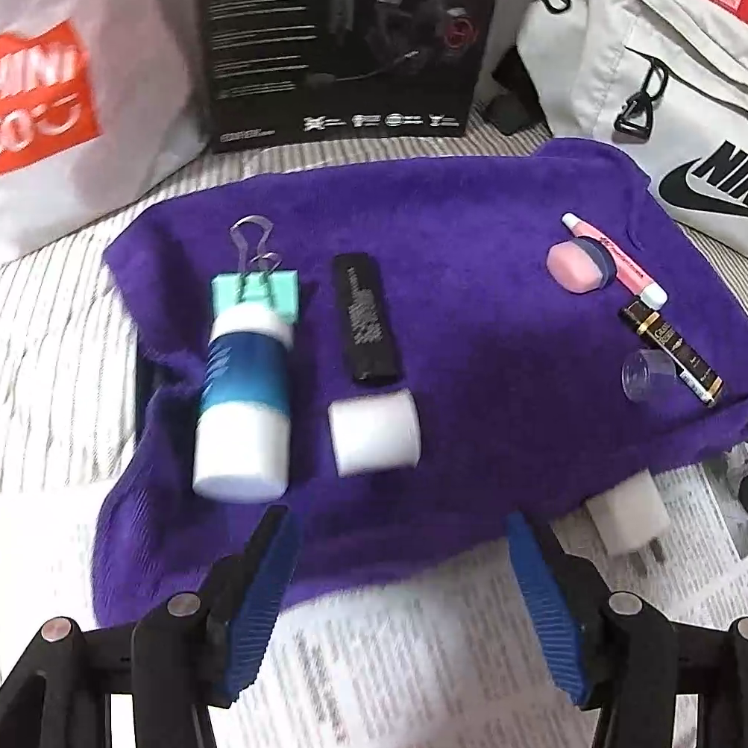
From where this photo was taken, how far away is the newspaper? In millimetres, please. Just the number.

151

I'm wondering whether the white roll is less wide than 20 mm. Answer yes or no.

No

